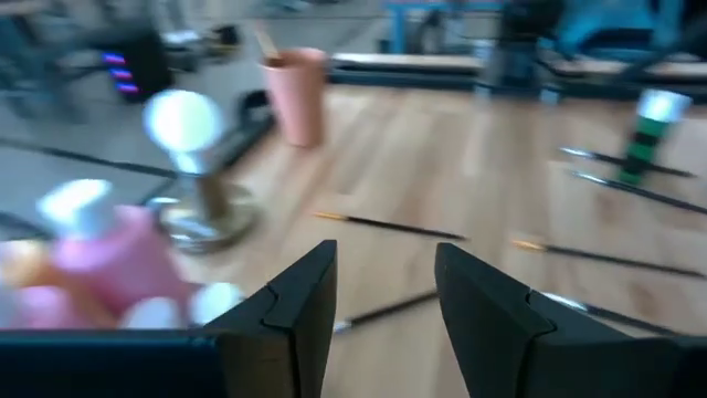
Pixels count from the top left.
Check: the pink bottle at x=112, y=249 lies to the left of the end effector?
Yes
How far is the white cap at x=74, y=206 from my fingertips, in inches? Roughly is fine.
7 inches
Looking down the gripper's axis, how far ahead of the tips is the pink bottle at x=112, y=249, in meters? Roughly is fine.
0.07 meters
